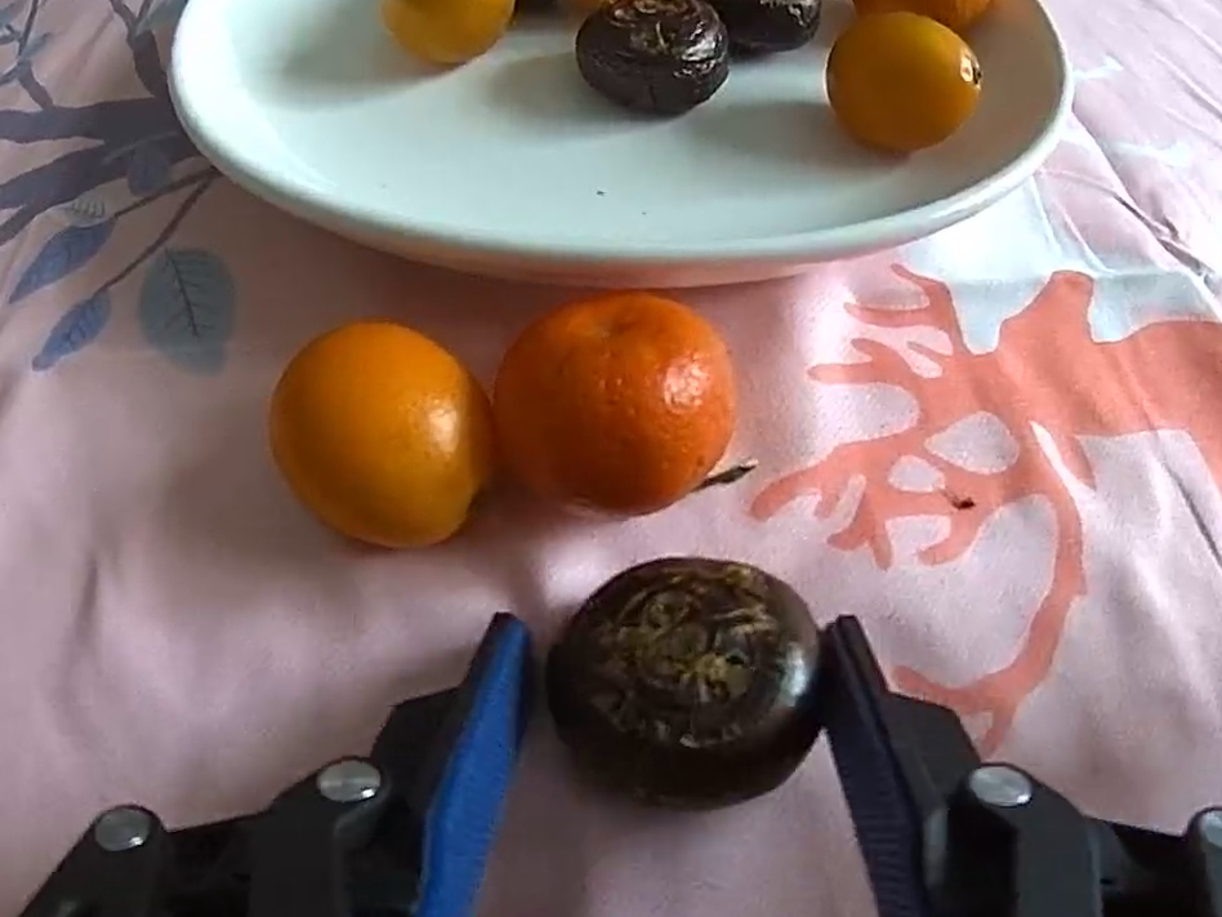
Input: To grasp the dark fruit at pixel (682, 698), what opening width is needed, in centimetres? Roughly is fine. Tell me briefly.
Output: roughly 4 centimetres
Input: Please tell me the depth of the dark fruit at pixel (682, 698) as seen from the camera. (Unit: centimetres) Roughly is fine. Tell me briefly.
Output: Estimated at 10 centimetres.
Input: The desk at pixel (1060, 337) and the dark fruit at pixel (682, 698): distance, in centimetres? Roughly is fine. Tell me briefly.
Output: About 13 centimetres, straight-line.
